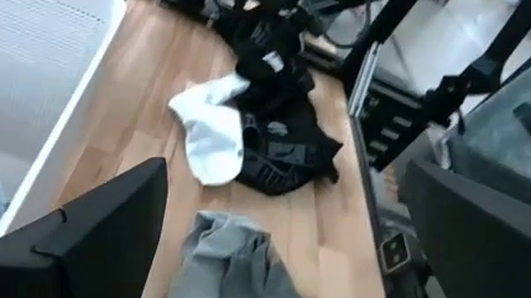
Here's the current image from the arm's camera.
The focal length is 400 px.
**Question:** What distance separates the cloth near x=233, y=293 from the camera? Tell me briefly.
**Answer:** Close to 38.5 centimetres.

**Question:** Sideways move to line up with the cloth near x=233, y=293, please. Answer in a sentence.
**Answer:** It comes to 2.5 centimetres left.

**Question:** If I want the jaws centered on the cloth near x=233, y=293 vertically in the wrist view, how far up or down do I go? Answer in a sentence.
**Answer:** Move 24.1 centimetres down.

